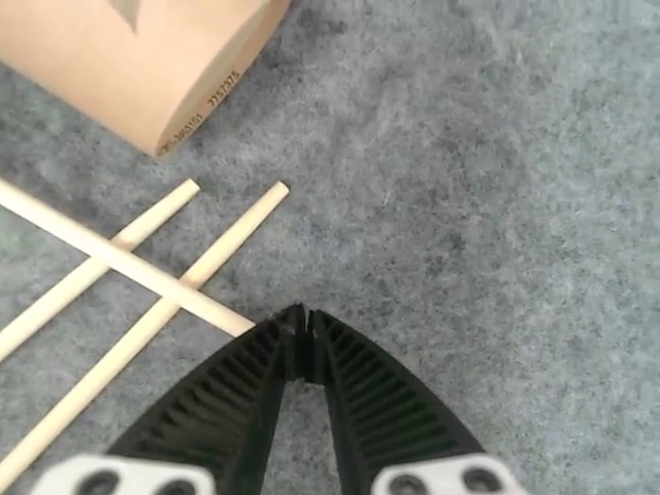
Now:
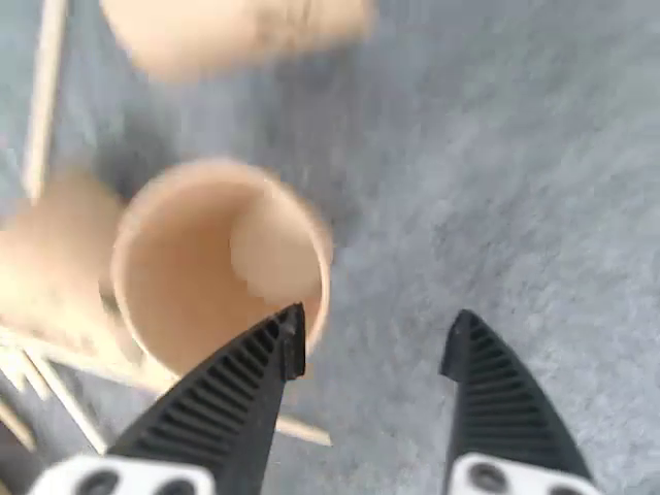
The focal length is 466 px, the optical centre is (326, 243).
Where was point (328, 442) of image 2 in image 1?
hidden
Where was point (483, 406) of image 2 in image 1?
on the gripper
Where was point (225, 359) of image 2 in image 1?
on the gripper
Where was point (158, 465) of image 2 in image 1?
on the gripper
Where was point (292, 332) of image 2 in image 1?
on the gripper
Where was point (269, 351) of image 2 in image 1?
on the gripper
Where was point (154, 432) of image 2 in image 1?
on the gripper
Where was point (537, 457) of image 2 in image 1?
on the gripper
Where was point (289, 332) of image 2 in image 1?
on the gripper
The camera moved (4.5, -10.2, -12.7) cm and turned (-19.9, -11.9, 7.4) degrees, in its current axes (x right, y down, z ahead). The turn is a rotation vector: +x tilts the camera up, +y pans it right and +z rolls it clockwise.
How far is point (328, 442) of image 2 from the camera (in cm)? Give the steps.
Match in image 1: hidden, so can't triangulate
Depth ≈ 27.6 cm
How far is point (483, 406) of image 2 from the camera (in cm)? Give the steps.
Match in image 1: it moves with the camera, so can't triangulate
Depth ≈ 9.2 cm
